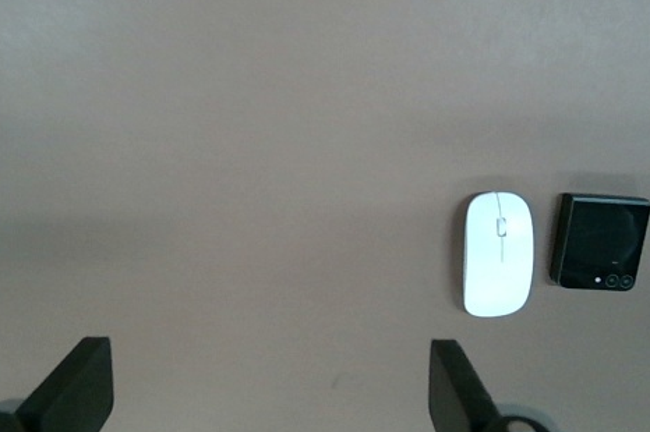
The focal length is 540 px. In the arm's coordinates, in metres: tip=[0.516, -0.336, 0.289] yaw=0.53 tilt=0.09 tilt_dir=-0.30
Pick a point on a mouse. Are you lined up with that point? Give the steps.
Mouse: pixel (500, 220)
Spot straight below the gripper: (272, 187)
Gap right in the image ~ 0.188 m
Gap up in the image ~ -0.029 m
Image right, in the arm's axes = (cos(yaw), sin(yaw)) = (cos(0.53), sin(0.53)) = (0.863, 0.506)
Image up, in the arm's axes = (-sin(yaw), cos(yaw)) = (-0.506, 0.863)
Move = gap right * image right + gap up * image up = 0.188 * (0.863, 0.506) + (-0.029) * (-0.506, 0.863) = (0.177, 0.070) m
Target = tip + move = (0.516, -0.336) + (0.177, 0.070) = (0.693, -0.266) m
Length of the move = sqrt(0.177**2 + 0.070**2) = 0.190 m
Lined up (within 0.02 m)? 0.190 >= 0.02, so no
